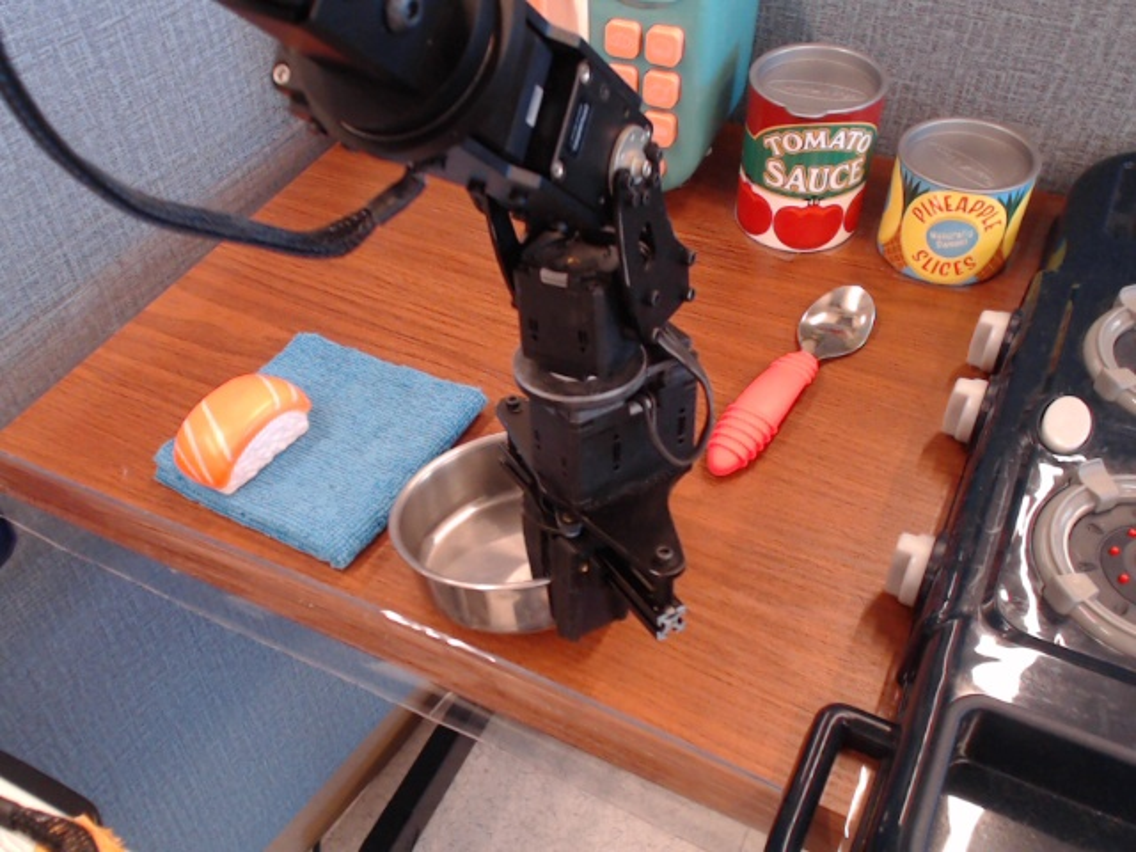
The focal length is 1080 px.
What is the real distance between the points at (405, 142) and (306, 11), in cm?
3.8
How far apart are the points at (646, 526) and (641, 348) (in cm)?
5.4
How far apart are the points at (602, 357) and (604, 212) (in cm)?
4.6
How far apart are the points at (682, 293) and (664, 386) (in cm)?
2.8
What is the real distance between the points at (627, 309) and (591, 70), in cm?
7.6
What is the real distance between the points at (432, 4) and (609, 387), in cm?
13.6
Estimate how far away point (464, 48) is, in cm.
19.7
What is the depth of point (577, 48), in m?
0.242
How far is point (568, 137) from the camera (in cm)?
24.5
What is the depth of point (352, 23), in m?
0.177
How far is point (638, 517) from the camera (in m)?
0.329
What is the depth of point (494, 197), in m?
0.291
